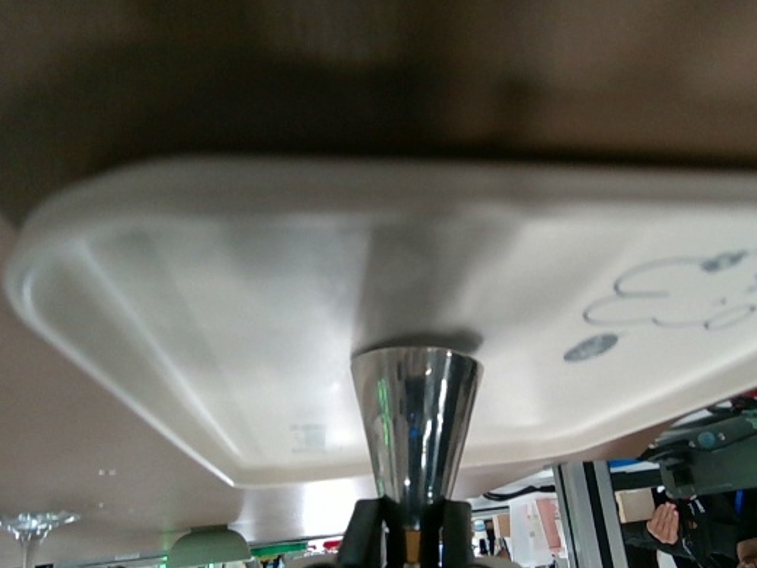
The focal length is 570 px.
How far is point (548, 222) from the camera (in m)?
0.10
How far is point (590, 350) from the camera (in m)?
0.19
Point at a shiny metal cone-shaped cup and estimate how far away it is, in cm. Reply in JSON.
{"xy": [417, 392], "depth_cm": 15.3}
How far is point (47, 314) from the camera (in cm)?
10.1
